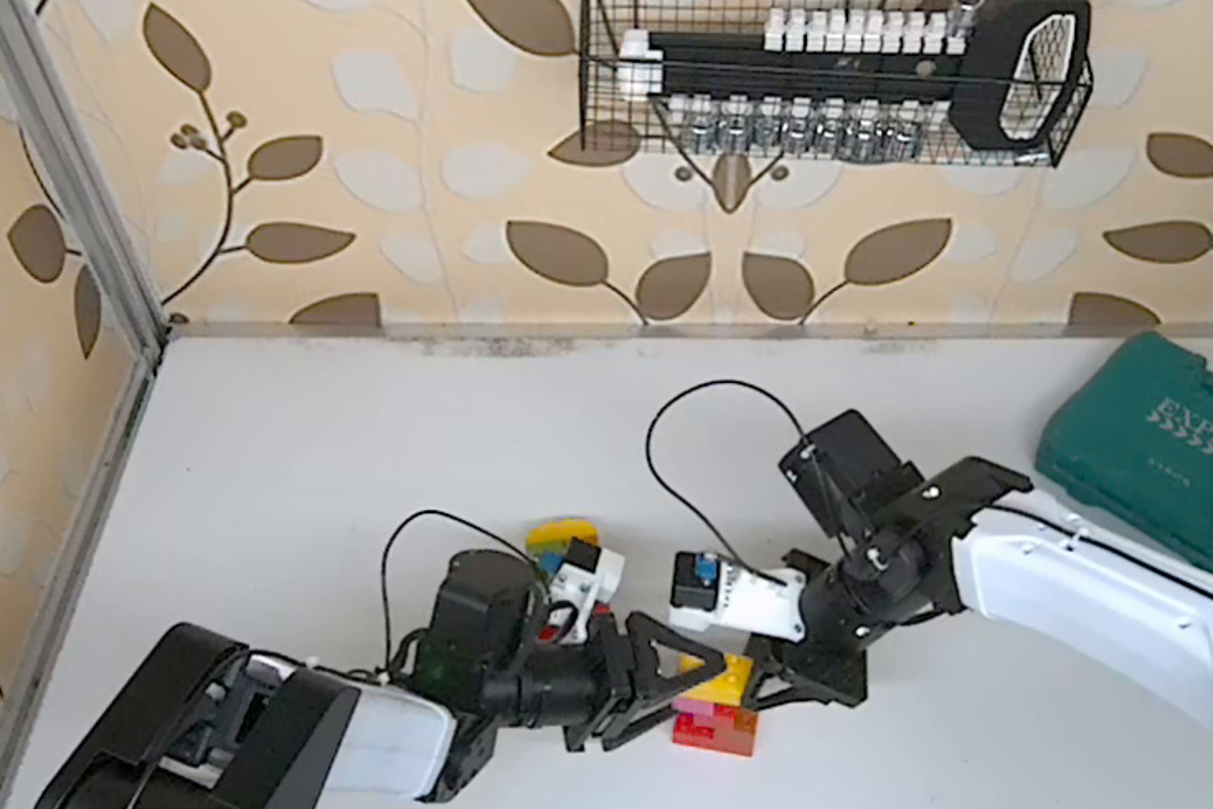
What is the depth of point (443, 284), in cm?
122.5
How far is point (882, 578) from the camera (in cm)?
69.6
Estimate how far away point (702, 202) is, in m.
1.143
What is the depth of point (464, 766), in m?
0.740
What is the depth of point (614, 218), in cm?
114.8
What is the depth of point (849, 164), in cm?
112.9
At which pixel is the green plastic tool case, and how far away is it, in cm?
(1149, 438), 108.4 cm
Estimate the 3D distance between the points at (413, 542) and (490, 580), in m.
0.092
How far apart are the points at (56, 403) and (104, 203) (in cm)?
20.0
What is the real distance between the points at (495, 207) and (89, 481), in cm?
47.7
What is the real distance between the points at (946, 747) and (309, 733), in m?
0.558
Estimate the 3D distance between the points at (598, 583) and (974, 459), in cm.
31.2
